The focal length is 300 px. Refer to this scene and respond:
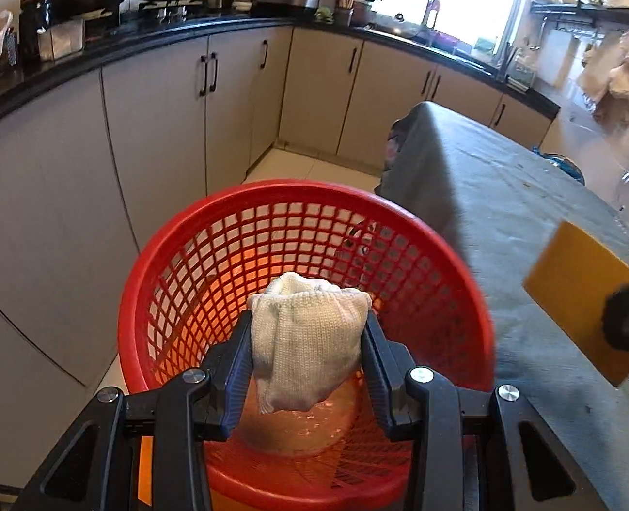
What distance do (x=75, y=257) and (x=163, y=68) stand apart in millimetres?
475

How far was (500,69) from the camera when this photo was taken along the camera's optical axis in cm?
133.2

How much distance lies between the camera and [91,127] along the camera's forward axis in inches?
16.03

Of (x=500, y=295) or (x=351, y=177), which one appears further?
(x=351, y=177)

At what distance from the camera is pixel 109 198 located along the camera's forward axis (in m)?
0.539

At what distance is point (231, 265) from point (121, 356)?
0.122 metres

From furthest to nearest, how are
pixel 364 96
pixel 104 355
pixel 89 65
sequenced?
1. pixel 364 96
2. pixel 104 355
3. pixel 89 65

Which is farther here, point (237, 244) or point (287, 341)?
point (237, 244)

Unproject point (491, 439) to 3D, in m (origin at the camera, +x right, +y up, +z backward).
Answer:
(0.046, -0.049, -0.057)

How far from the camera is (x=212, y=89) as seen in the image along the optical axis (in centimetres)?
77.3

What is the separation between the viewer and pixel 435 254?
0.198 metres

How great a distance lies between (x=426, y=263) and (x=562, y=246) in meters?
0.131

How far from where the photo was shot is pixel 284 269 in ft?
0.824

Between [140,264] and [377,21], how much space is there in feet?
6.704

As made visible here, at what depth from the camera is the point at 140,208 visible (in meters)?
0.673

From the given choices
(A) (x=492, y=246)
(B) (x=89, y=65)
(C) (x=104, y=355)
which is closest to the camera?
(A) (x=492, y=246)

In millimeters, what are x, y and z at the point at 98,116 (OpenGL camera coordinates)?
(-415, 262, -413)

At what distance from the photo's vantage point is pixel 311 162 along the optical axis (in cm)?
164.0

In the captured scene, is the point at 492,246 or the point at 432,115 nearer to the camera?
the point at 492,246

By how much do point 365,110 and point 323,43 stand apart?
0.413 metres

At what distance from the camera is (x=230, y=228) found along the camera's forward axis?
20.5 centimetres

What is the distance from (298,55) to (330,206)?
1.423m

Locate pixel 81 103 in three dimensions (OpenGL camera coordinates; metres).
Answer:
(-0.415, 0.265, -0.356)
